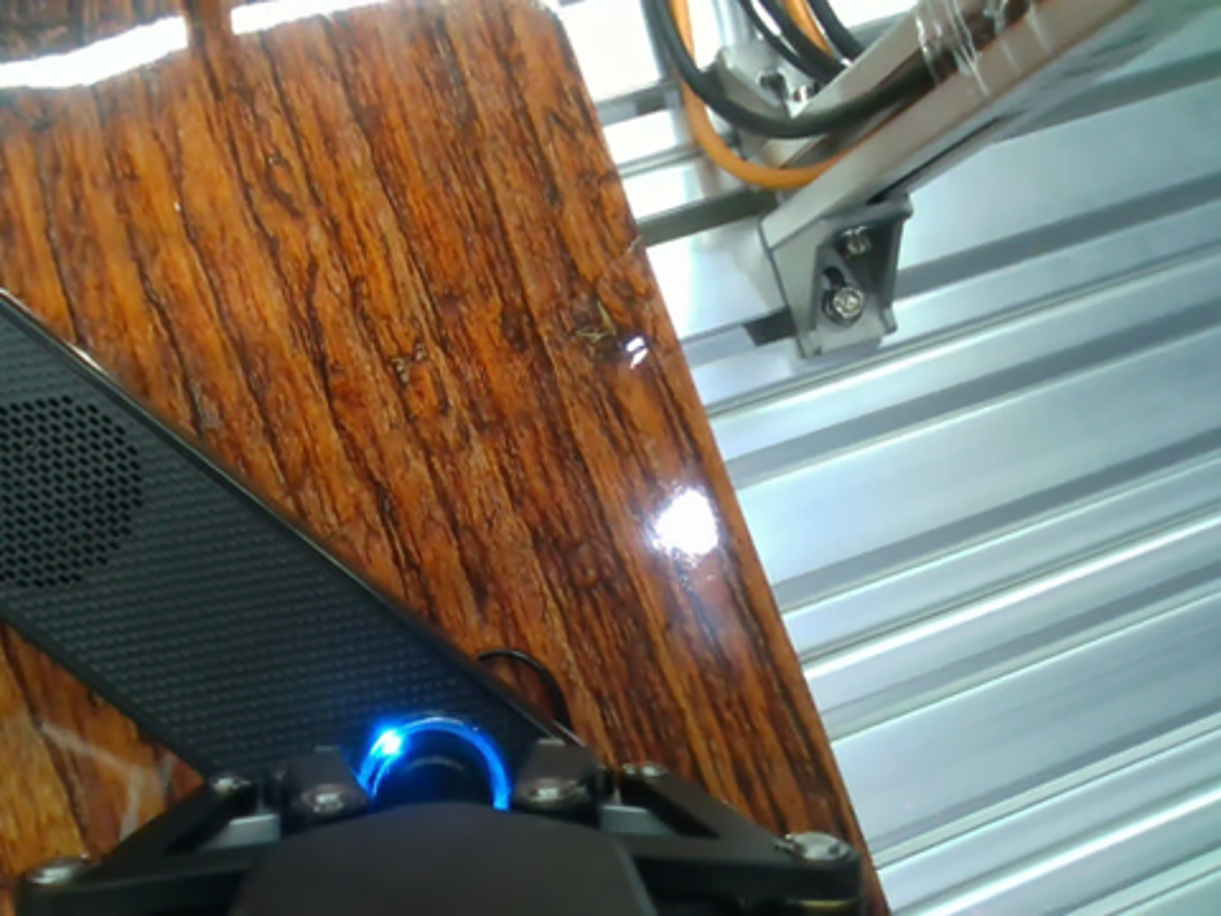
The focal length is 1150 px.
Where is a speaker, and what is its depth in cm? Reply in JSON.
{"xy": [64, 507], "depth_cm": 26.5}
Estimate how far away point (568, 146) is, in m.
0.35
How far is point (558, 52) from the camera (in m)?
0.36
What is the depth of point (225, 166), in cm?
34.0
